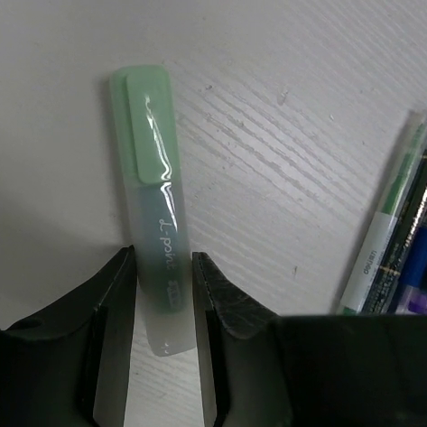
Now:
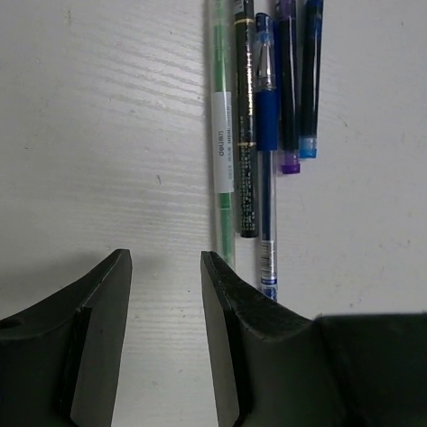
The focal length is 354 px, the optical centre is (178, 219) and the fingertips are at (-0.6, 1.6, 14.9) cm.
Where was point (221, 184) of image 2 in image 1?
[352, 299]
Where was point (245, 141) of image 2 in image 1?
[391, 268]
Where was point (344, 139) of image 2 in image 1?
out of view
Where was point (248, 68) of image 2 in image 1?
[422, 202]
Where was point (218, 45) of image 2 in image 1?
[404, 172]
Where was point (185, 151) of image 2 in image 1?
[329, 254]
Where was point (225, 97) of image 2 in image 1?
[391, 221]
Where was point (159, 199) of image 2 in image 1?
[288, 289]
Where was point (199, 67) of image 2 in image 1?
[374, 183]
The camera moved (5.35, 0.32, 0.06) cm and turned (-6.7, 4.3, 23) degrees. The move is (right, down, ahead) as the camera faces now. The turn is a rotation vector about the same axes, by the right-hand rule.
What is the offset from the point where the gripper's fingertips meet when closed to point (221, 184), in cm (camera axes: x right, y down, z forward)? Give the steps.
Same point in image 1: (352, 299)
Lens distortion: small
With the camera's turn undone = (352, 299) rotated by (6.7, -4.3, -23) degrees = (328, 190)
Shift in x = 328 - 221 = 107 px
Pixels from centre = 328 - 178 = 150 px
Depth = (focal length * move right - pixels from centre * move ahead) / shift = (354 * 5.35 - 150 * 0.06) / 107 = (1893.9 - 9) / 107 = 1884.9 / 107 = 17.6 cm
Right of the camera = (x - centre x) * depth / focal length = (221 - 178) * 17.6 / 354 = 2.1 cm
Down from the camera = (y - centre y) * depth / focal length = (184 - 219) * 17.6 / 354 = -1.7 cm
From the fingertips = (right, down, depth) - fingertips = (2.1, -1.7, 17.6) - (-0.6, 1.6, 14.9) = (2.7, -3.3, 2.7) cm
Would closing now pinch that exact spot? no
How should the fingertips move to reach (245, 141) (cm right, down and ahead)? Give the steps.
Same point in image 1: (391, 268)
Lens distortion: small
With the camera's turn undone = (391, 268) rotated by (6.7, -4.3, -23) degrees = (352, 148)
Shift in x = 352 - 245 = 107 px
Pixels from centre = 352 - 178 = 174 px
Depth = (focal length * move right - pixels from centre * move ahead) / shift = (354 * 5.35 - 174 * 0.06) / 107 = (1893.9 - 10.44) / 107 = 1883.46 / 107 = 17.6 cm
Right of the camera = (x - centre x) * depth / focal length = (245 - 178) * 17.6 / 354 = 3.3 cm
Down from the camera = (y - centre y) * depth / focal length = (141 - 219) * 17.6 / 354 = -3.9 cm
From the fingertips = (right, down, depth) - fingertips = (3.3, -3.9, 17.6) - (-0.6, 1.6, 14.9) = (3.9, -5.5, 2.7) cm
Would closing now pinch that exact spot? no
